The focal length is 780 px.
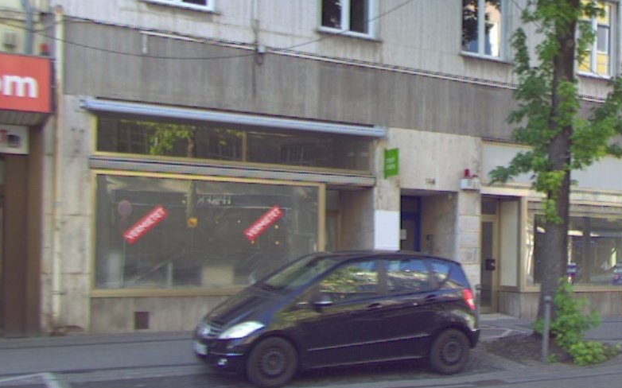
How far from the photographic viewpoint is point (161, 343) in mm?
11129

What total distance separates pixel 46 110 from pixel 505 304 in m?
9.62

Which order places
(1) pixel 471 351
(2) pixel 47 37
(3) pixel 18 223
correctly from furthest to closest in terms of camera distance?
(3) pixel 18 223 → (2) pixel 47 37 → (1) pixel 471 351

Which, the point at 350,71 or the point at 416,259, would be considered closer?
the point at 416,259

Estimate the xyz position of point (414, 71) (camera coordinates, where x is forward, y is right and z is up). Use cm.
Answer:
(1614, 215, 242)

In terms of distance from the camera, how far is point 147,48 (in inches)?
554

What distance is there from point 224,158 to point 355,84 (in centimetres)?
301

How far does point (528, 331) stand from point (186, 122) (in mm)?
9407

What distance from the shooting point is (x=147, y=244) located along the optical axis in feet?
47.4

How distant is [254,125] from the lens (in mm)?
18204

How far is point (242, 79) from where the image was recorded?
14.7 meters

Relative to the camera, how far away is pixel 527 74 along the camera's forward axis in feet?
38.9

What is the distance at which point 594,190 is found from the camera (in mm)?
17828

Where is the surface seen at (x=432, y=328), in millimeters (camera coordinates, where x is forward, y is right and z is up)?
(10461, 1655, -1763)

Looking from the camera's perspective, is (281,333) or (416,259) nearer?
(281,333)

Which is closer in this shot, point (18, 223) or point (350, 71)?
point (18, 223)

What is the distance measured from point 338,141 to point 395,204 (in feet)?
6.30

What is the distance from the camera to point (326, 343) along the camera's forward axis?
975cm

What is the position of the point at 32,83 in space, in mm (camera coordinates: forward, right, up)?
(11603, -3784, 1443)

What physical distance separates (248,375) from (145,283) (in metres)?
5.21

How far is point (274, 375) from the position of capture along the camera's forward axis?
919cm

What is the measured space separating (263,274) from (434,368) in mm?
2448

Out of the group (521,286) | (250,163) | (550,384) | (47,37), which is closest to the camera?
(550,384)
